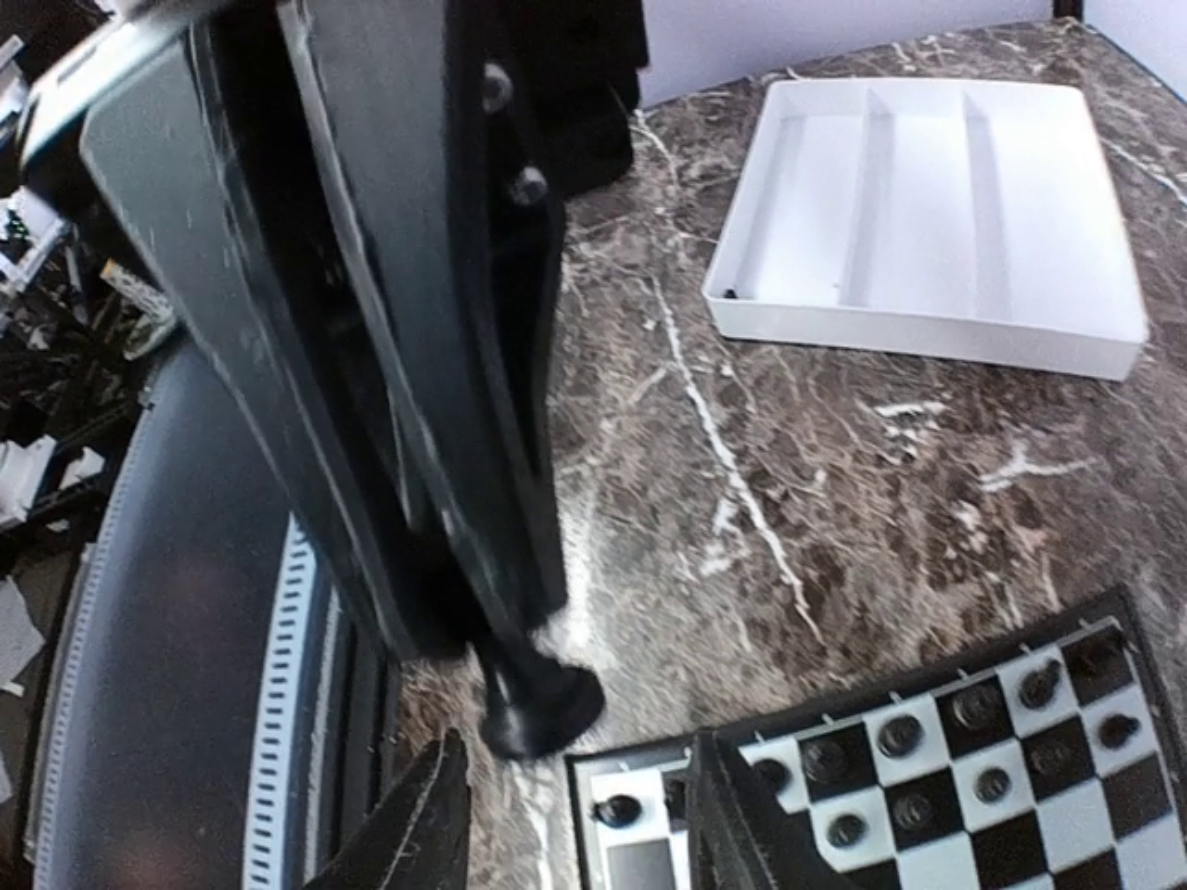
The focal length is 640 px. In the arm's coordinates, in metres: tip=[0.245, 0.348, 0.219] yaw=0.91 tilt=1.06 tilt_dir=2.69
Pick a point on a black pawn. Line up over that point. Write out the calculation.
Black pawn: at (620, 811)
Spot straight below the gripper: (578, 769)
Error right in the picture ≈ -0.054 m (measured parallel to the ground, though from here the point appears right of the landing spot)
Error up in the picture ≈ -0.006 m
Picture right, in the arm's axes = (cos(yaw), sin(yaw)) = (cos(0.91), sin(0.91)) = (0.614, 0.790)
Picture up, in the arm's axes = (-sin(yaw), cos(yaw)) = (-0.790, 0.614)
Move = error right × picture right + error up × picture up = -0.054 × (0.614, 0.790) + (-0.006) × (-0.790, 0.614) = (-0.028, -0.046) m
Target = tip + move = (0.245, 0.348) + (-0.028, -0.046) = (0.217, 0.302) m
Distance to move = √((-0.028)² + (-0.046)²) = 0.054 m
Lined up before the move (within 0.02 m)? 0.054 ≥ 0.02, so no
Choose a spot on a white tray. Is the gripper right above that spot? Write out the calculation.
White tray: at (920, 217)
Spot straight below the gripper: (578, 769)
Error right in the picture ≈ 0.177 m
Error up in the picture ≈ 0.330 m
Picture right, in the arm's axes = (cos(yaw), sin(yaw)) = (cos(0.91), sin(0.91)) = (0.614, 0.790)
Picture up, in the arm's axes = (-sin(yaw), cos(yaw)) = (-0.790, 0.614)
Move = error right × picture right + error up × picture up = 0.177 × (0.614, 0.790) + 0.330 × (-0.790, 0.614) = (-0.152, 0.342) m
Target = tip + move = (0.245, 0.348) + (-0.152, 0.342) = (0.093, 0.690) m
Distance to move = √((-0.152)² + 0.342²) = 0.374 m
Lined up (within 0.02 m)? 0.374 ≥ 0.02, so no
